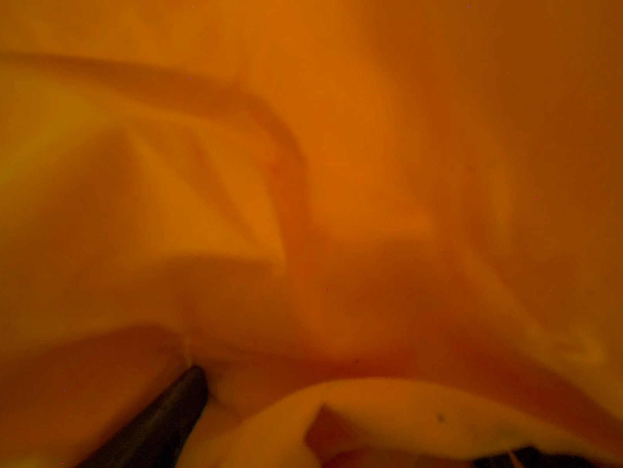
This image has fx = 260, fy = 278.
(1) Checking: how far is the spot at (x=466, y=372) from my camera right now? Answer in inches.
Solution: I'd estimate 3.4 inches.
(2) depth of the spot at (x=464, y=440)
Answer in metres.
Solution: About 0.066 metres from the camera.
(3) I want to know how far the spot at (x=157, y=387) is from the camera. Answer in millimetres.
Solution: I'd say 92 millimetres.
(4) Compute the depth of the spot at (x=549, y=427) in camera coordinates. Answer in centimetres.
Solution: I'd estimate 6.2 centimetres.
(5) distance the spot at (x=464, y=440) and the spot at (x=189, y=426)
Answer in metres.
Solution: The distance is about 0.082 metres.
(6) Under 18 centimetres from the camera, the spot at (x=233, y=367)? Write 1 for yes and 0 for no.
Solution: 1
